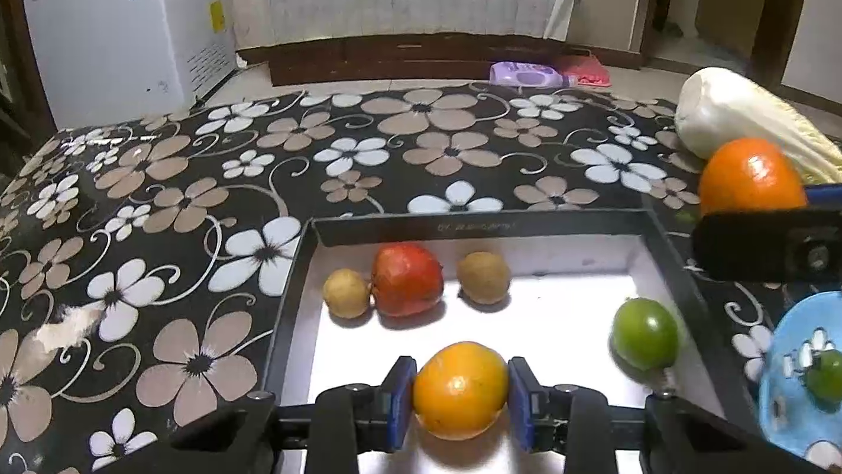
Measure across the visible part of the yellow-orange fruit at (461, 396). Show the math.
True span ≈ 3.2 cm
Edges: (461, 342), (461, 440)
Span in the image = 440 − 342 = 98 px
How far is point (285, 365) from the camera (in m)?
0.16
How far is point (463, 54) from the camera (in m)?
1.53
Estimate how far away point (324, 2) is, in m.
1.34
